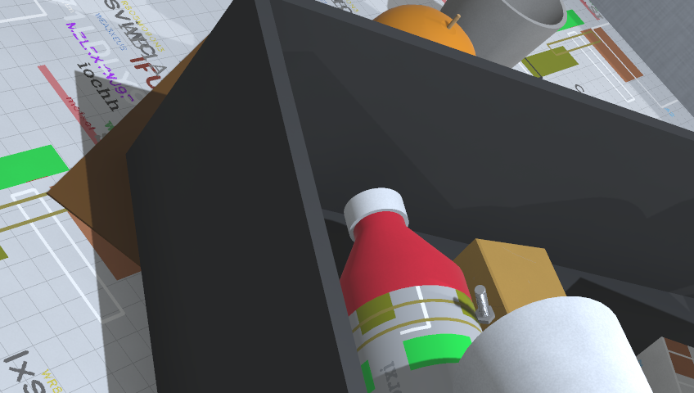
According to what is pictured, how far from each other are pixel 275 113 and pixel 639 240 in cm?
33.0

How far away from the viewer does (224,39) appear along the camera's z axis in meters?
0.539

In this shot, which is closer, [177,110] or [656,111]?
[177,110]

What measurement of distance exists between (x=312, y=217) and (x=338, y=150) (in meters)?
0.168

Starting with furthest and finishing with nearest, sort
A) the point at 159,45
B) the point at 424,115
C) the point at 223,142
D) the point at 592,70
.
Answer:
the point at 592,70, the point at 159,45, the point at 424,115, the point at 223,142

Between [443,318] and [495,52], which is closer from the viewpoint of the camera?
[443,318]

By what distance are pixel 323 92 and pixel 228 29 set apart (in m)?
0.067

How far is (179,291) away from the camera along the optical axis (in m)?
0.525

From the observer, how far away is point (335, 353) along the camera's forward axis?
420 mm

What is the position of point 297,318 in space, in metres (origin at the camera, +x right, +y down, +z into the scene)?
(-0.018, 0.043, 0.444)

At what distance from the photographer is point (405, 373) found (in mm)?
532

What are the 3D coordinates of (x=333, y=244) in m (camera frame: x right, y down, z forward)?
(-0.007, 0.024, 0.642)

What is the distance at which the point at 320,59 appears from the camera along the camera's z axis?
568 millimetres

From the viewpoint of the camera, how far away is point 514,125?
635 mm

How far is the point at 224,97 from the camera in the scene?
0.528 metres

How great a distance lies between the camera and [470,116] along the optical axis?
0.622 metres

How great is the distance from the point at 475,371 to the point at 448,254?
8.48 inches
